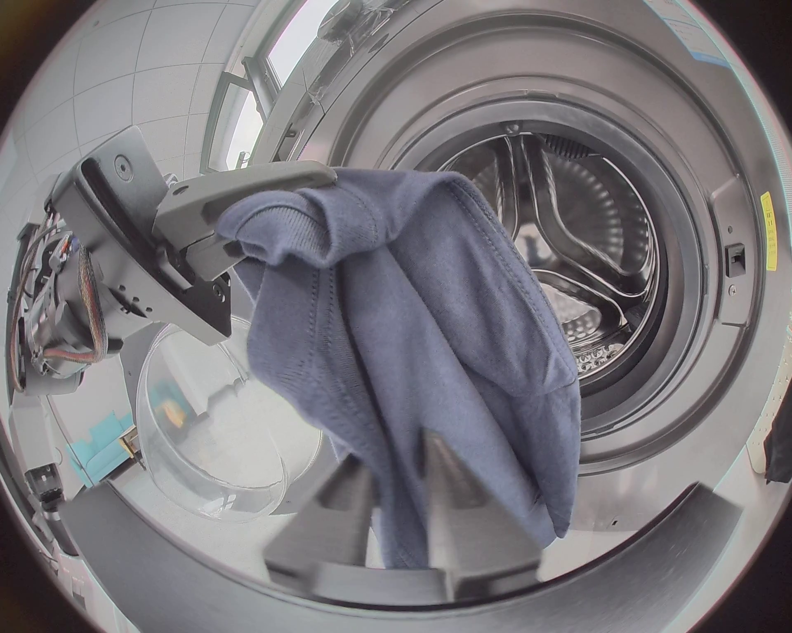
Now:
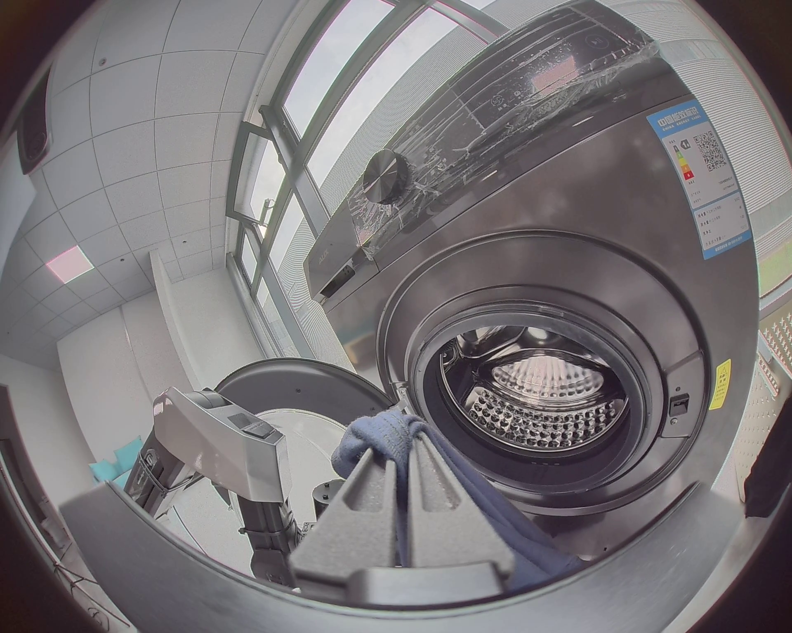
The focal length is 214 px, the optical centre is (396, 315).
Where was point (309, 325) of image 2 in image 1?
hidden
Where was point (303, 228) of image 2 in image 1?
hidden
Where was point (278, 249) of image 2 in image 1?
hidden
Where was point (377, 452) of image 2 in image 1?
on the gripper
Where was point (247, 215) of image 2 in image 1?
[221, 171]
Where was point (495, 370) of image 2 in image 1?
hidden
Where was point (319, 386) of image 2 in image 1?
hidden
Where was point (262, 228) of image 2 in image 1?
hidden
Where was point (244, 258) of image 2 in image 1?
hidden
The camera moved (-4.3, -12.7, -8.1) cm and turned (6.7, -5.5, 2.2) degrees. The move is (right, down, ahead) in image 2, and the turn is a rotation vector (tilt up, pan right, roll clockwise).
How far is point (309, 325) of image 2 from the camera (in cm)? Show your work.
Same point in image 1: hidden, so can't triangulate
Estimated depth ≈ 235.5 cm
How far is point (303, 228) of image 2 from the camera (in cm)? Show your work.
Same point in image 1: hidden, so can't triangulate
Estimated depth ≈ 174.5 cm
